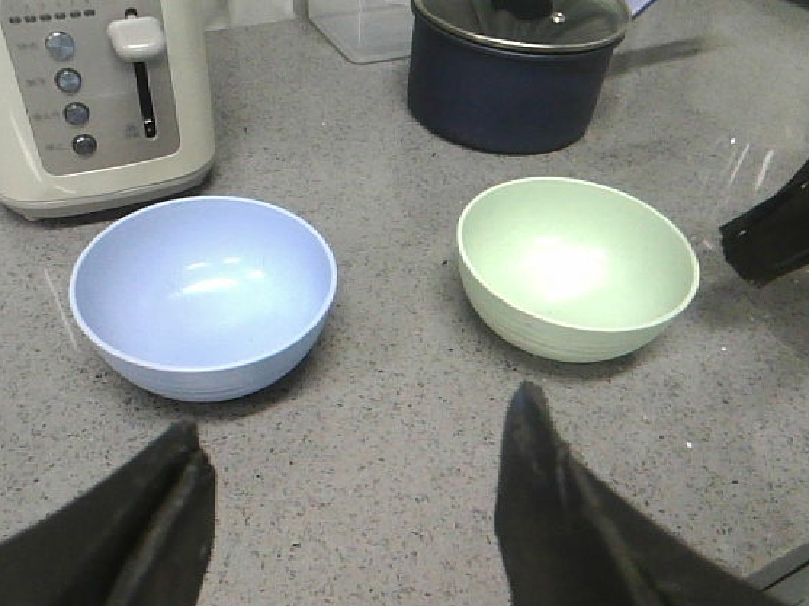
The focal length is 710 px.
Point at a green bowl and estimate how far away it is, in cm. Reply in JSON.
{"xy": [574, 269], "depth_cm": 46.1}
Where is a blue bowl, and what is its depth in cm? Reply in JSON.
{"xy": [202, 294], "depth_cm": 41.9}
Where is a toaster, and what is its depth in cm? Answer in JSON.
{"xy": [83, 95], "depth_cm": 41.1}
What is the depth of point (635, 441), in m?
0.379
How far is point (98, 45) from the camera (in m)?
0.397
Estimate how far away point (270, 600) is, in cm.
30.8
